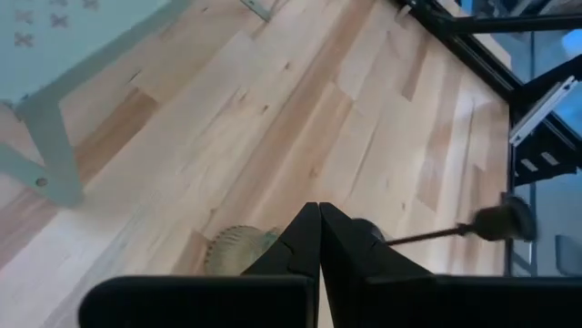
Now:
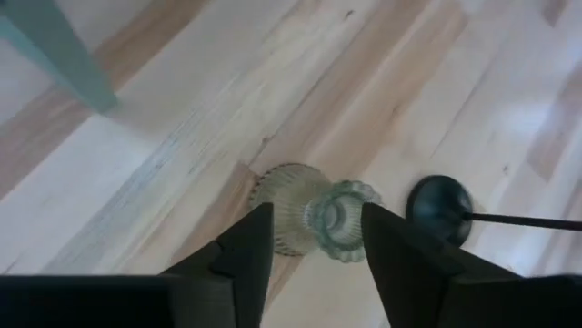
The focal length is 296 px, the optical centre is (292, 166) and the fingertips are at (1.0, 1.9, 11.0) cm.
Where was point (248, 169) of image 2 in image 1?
[201, 236]
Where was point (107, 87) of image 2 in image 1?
[78, 186]
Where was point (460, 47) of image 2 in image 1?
[350, 122]
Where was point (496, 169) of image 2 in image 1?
[397, 207]
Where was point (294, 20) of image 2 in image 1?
[224, 117]
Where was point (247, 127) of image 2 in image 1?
[196, 202]
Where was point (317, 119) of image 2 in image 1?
[252, 189]
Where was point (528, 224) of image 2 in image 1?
[426, 238]
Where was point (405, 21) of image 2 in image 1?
[307, 109]
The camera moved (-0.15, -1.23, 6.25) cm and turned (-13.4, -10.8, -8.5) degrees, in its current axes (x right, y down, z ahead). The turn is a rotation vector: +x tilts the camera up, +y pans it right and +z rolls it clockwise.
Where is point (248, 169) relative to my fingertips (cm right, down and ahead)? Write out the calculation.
Same point in image 1: (201, 236)
Lens distortion: small
With the camera's turn undone = (201, 236) rotated by (13.4, 10.8, 8.5) degrees = (257, 155)
Parallax in y = 155 − 169 = -14 px
Pixels from centre = 155 − 166 = -11 px
Depth = (focal length × move down − pixels from centre × move ahead) / parallax = (296 × (-1.23) − (-11) × 6.25) / (-14) = (-364.08 − (-68.75)) / (-14) = -295.33 / (-14) = 21.1 cm
Right of the camera = (x − centre x) × depth / focal length = (248 − 292) × 21.1 / 296 = -3.1 cm
Down from the camera = (y − centre y) × depth / focal length = (169 − 166) × 21.1 / 296 = 0.2 cm
From the fingertips = (right, down, depth) − fingertips = (-3.1, 0.2, 21.1) − (1.0, 1.9, 11.0) = (-4.1, -1.7, 10.1) cm
Is that point where the fingertips would close? no
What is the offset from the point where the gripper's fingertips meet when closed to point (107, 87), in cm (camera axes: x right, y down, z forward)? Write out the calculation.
Same point in image 1: (78, 186)
Lens distortion: small
With the camera's turn undone = (78, 186) rotated by (13.4, 10.8, 8.5) degrees = (154, 92)
Parallax in x = 154 − 107 = 47 px
Pixels from centre = 154 − 292 = -138 px
Depth = (focal length × move right − pixels from centre × move ahead) / parallax = (296 × (-0.15) − (-138) × 6.25) / 47 = (-44.4 − (-862.5)) / 47 = 818.1 / 47 = 17.4 cm
Right of the camera = (x − centre x) × depth / focal length = (107 − 292) × 17.4 / 296 = -10.9 cm
Down from the camera = (y − centre y) × depth / focal length = (87 − 166) × 17.4 / 296 = -4.6 cm
From the fingertips = (right, down, depth) − fingertips = (-10.9, -4.6, 17.4) − (1.0, 1.9, 11.0) = (-11.9, -6.5, 6.4) cm
Is that point where the fingertips would close? no
